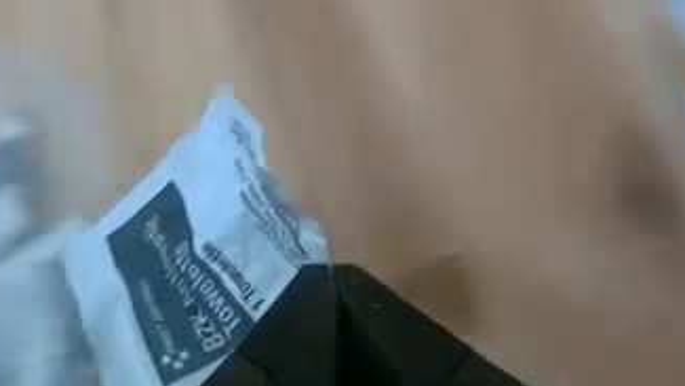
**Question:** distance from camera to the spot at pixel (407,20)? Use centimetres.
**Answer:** 16.6

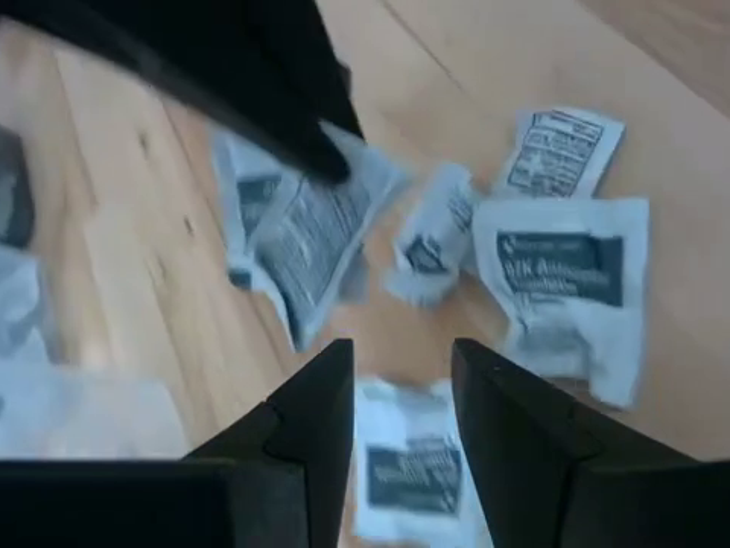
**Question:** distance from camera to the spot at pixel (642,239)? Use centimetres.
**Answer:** 13.3

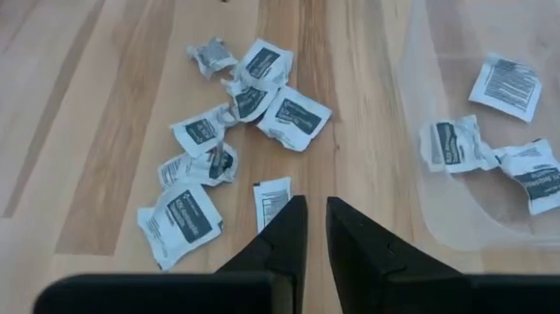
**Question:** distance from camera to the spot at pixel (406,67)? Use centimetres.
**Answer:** 28.8

